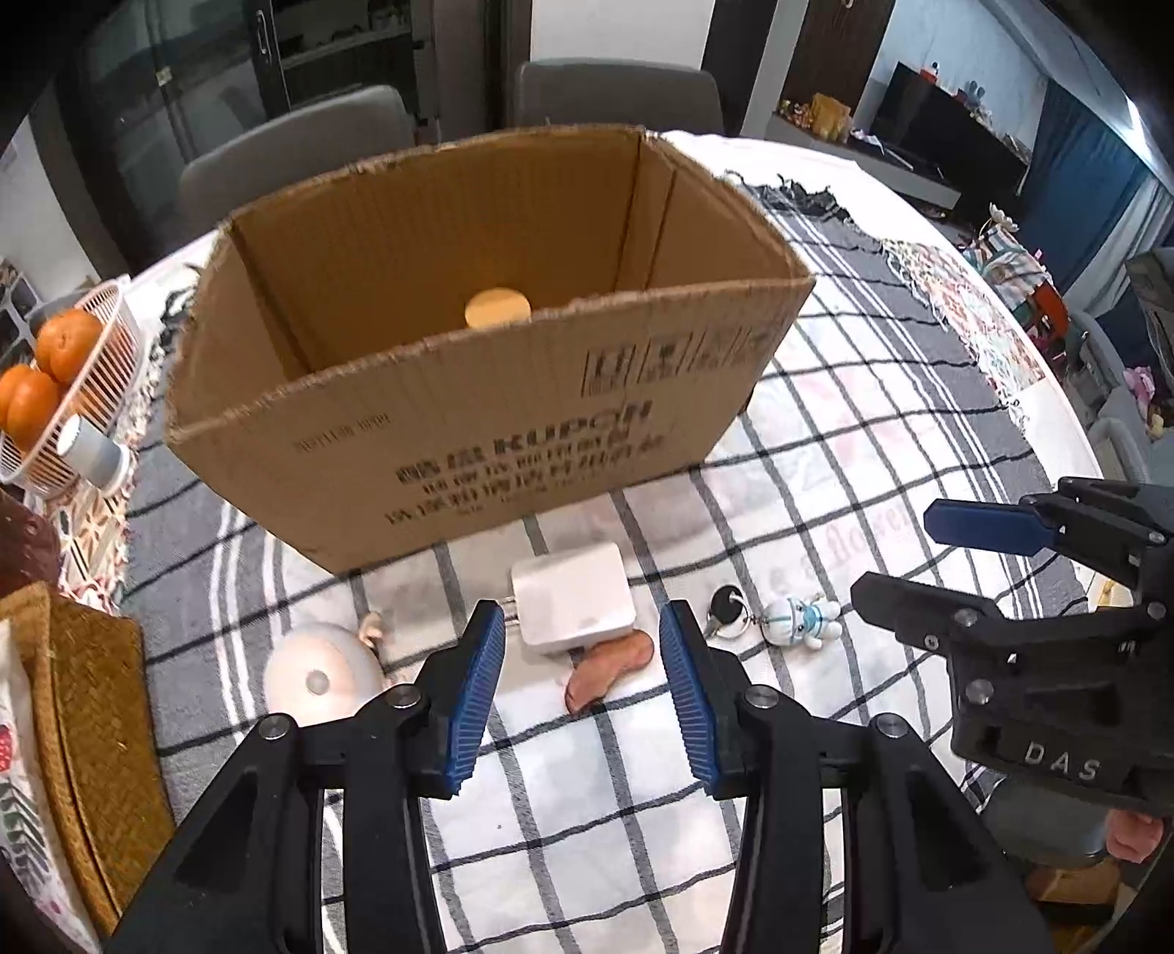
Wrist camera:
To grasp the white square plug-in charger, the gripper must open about 54 millimeters.
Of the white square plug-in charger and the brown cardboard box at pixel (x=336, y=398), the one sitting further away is the white square plug-in charger.
